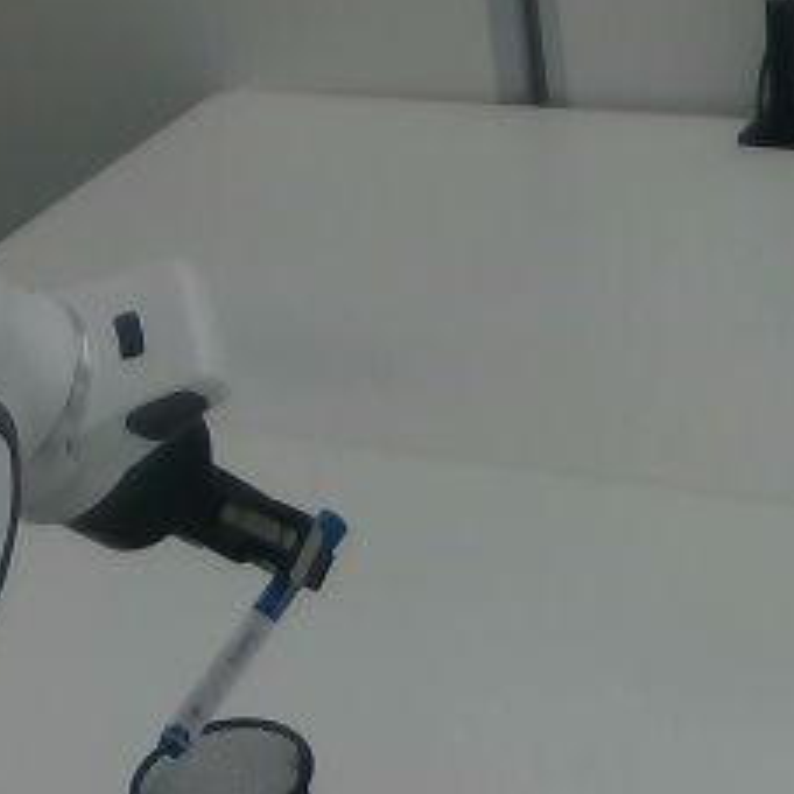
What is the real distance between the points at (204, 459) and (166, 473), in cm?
2.5
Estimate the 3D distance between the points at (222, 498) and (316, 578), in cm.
10.5
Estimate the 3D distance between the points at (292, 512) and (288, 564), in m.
0.02
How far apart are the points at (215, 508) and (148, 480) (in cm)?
4.3
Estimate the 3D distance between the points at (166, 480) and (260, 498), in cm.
8.2
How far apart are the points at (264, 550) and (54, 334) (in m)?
0.16
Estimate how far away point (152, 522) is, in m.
0.91
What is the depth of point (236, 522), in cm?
93.7
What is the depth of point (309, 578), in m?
1.03
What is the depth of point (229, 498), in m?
0.94
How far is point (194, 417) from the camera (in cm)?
92.2
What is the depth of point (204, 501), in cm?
92.3
